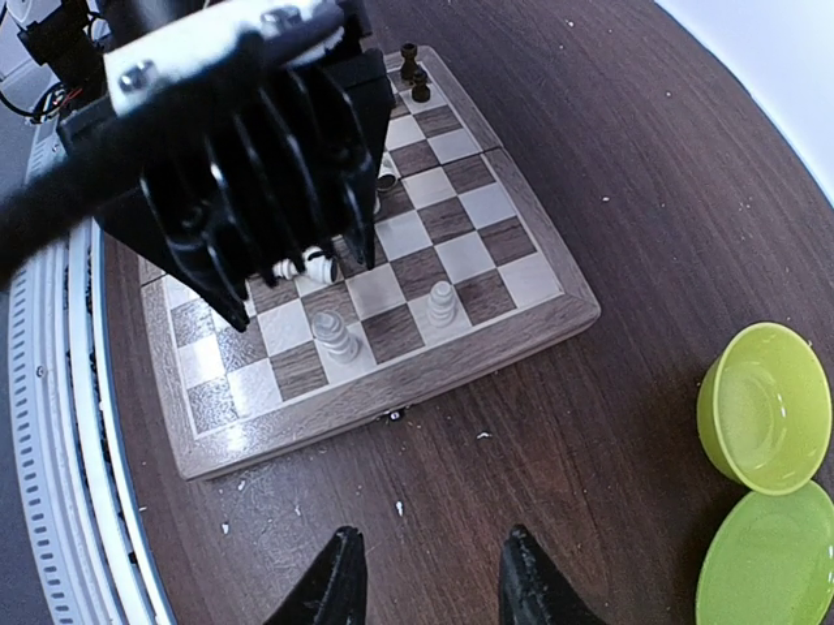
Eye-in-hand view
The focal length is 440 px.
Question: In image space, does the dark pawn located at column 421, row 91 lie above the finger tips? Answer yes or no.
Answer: yes

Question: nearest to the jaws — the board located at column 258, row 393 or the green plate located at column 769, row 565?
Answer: the board

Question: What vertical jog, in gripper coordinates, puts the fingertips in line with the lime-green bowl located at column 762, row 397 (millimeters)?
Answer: down 75 mm

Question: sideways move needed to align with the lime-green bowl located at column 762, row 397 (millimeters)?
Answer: right 247 mm

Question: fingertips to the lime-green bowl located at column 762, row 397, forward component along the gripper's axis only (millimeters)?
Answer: 146 mm

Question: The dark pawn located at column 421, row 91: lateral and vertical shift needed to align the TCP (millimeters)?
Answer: left 5 mm, up 116 mm

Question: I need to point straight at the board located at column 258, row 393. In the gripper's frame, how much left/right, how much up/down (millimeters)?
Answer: left 102 mm, down 61 mm

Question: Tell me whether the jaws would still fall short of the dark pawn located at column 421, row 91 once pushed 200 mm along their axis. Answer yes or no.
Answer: yes

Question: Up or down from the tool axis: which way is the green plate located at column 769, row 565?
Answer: down

